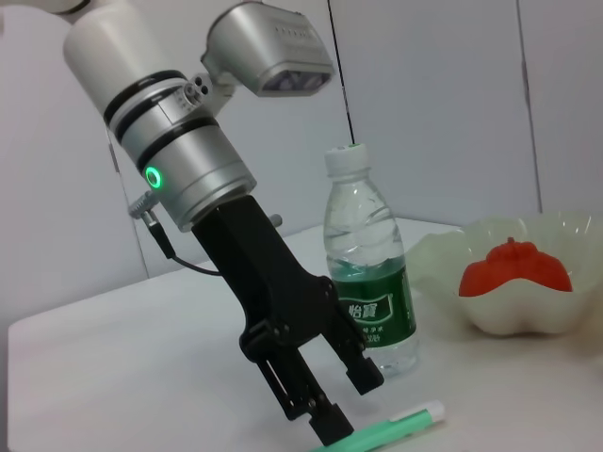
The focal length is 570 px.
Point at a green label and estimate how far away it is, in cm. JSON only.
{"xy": [367, 283], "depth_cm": 41.8}
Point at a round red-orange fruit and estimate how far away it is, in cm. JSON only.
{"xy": [517, 268], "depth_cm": 45.4}
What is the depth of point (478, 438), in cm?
34.8
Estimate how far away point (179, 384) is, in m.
0.507
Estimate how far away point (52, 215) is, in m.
0.827
